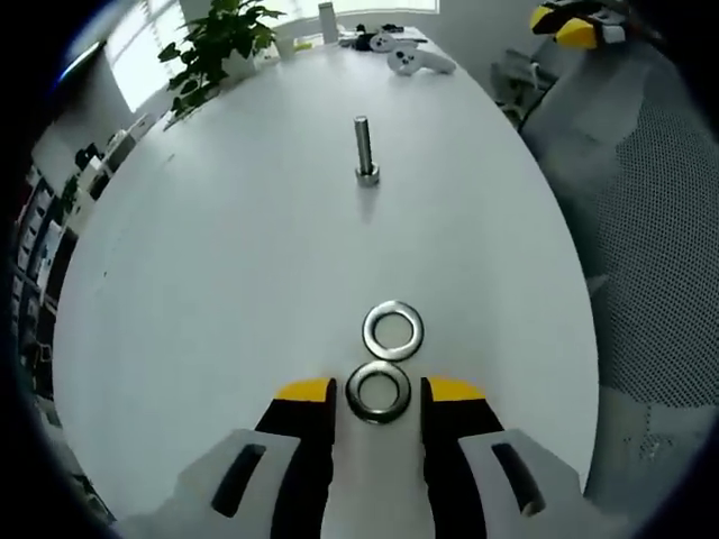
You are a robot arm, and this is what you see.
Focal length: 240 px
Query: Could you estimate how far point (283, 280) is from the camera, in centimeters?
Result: 15.6 centimeters
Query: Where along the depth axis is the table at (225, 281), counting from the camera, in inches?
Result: 6.2 inches
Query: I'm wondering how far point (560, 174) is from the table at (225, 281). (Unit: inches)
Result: 13.3 inches
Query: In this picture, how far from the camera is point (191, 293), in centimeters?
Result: 15.6 centimeters
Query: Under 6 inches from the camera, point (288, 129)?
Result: no
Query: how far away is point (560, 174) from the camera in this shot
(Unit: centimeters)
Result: 18.4 centimeters
